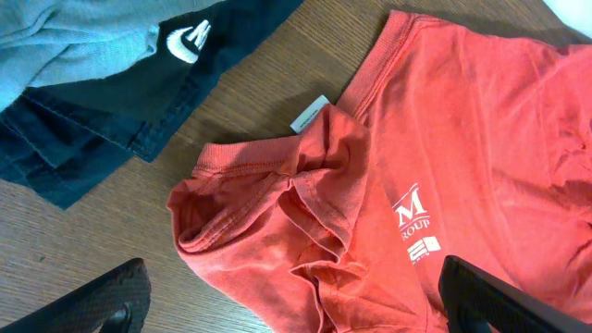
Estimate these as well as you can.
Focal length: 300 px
Question: Thinking about the dark garment at (68,141), would the T-shirt at (432,170) need to go farther away from the camera or closer to the camera to end up in the same spot?
Answer: closer

Question: To get to the white chest logo at (181,52), must the T-shirt at (432,170) move right or left in the picture?
Answer: left

Question: For the dark garment at (68,141) to reach the grey garment at (72,41), which vertical direction in the image does it need to move?
Answer: up

Question: right or left: gripper position relative to the grey garment at (72,41) in the photo?
Answer: right

Question: Starting at the grey garment at (72,41) in the picture, would you move down or up to reach the T-shirt at (432,170)?
Answer: down

Question: Relative to the dark garment at (68,141), is the T-shirt at (432,170) on the left or the right in the image?
Answer: right

